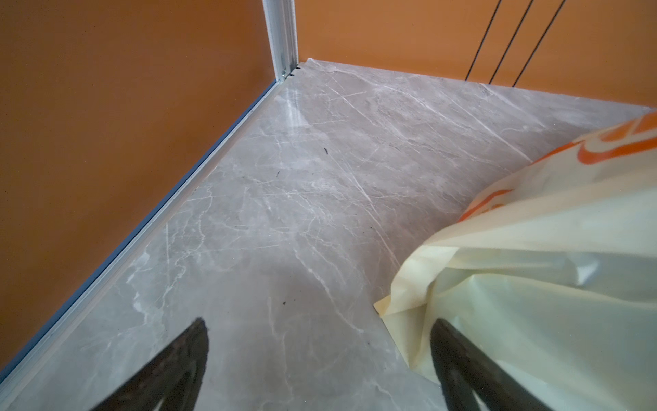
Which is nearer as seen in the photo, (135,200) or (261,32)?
(135,200)

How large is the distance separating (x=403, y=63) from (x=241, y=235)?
1.316 ft

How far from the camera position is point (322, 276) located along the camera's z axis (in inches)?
7.62

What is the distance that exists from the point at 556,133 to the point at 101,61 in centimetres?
51.3

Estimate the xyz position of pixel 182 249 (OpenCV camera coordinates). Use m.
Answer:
(-0.128, 0.041, 0.211)

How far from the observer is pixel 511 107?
13.33 inches

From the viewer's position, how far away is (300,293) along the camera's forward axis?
0.609 ft

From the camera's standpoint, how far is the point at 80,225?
0.703 ft

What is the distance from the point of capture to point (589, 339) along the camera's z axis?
9.1 centimetres

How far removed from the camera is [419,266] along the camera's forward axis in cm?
13.4

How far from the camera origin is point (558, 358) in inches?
3.92

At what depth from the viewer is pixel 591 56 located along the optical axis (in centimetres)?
32.5

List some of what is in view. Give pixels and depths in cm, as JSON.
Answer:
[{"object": "aluminium post", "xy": [282, 35], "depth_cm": 41.8}, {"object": "crinkled cream plastic bag", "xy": [533, 284], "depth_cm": 10.7}]

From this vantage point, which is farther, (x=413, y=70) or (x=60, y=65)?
(x=413, y=70)

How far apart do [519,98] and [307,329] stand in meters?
0.436

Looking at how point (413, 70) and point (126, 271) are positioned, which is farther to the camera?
point (413, 70)

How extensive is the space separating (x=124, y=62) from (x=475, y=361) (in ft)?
1.052

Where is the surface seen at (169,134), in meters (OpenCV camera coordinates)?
(-0.182, -0.075, 0.274)
